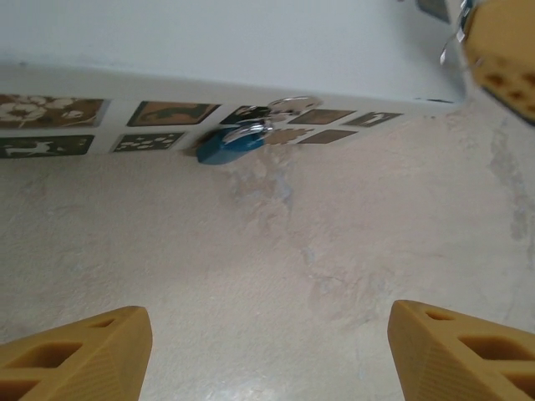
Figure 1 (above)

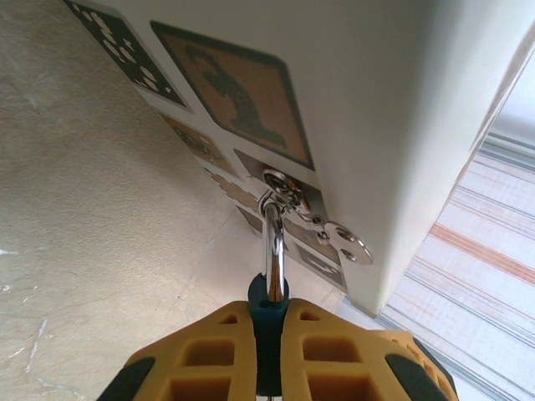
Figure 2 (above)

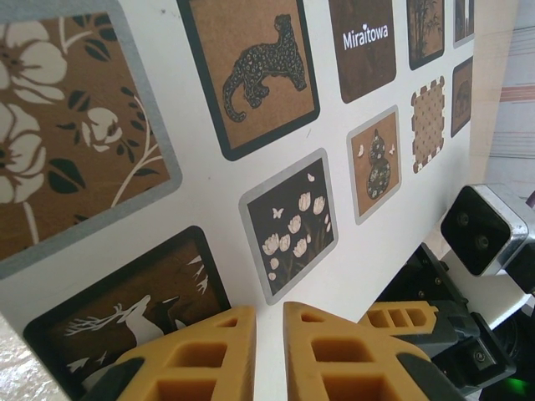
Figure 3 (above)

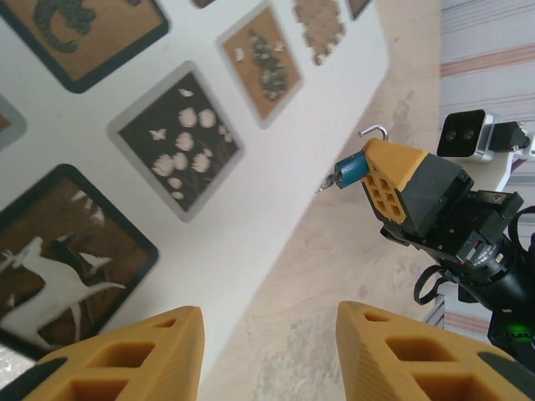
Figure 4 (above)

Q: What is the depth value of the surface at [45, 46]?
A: From where the picture was taken, the surface at [45, 46] is about 3.0 inches away.
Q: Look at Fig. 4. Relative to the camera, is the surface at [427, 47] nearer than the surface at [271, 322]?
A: no
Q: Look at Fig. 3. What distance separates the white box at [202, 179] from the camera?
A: In camera coordinates, the white box at [202, 179] has a depth of 3.0 inches.
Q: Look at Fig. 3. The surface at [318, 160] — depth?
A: The camera's distance to the surface at [318, 160] comes out to 4.2 inches.
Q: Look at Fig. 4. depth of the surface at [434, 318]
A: Measured from the camera, the surface at [434, 318] is 25.4 inches away.
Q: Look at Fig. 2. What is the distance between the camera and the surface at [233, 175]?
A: The surface at [233, 175] has a depth from the camera of 4.6 inches.
